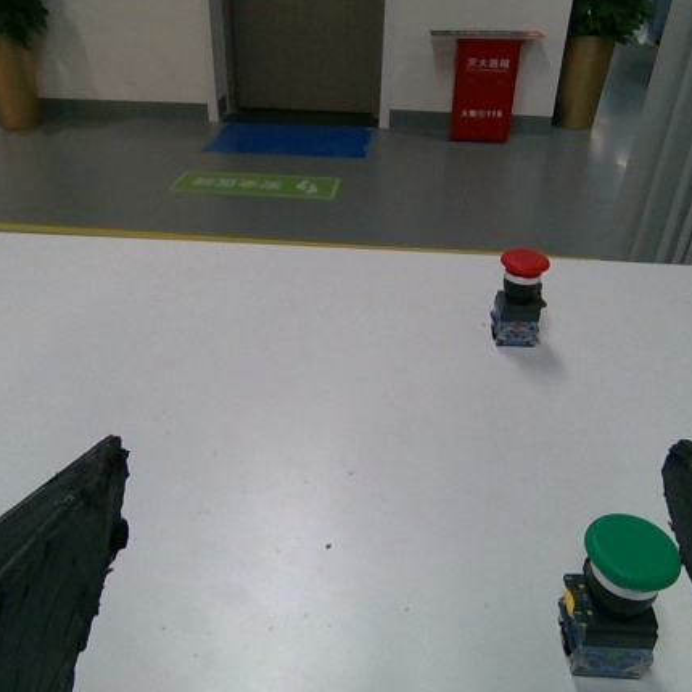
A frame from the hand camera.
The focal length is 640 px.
For which would a laser rangefinder at the camera measure a longer light flight time: the red button @ (522,298) or the green button @ (620,594)?
the red button
To push the red button @ (522,298) out of the shot without it ever being centred, should the camera turn right or left?
left
From the camera's view, which way would the red button @ (522,298) have to be slid to move it away from the gripper, right or left?
right
